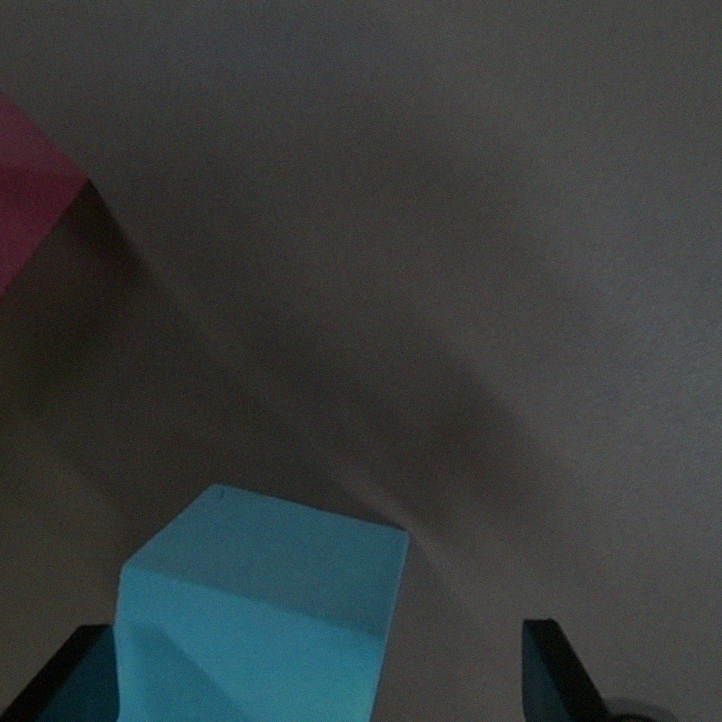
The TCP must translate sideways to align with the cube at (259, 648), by 1.2 cm to the left.
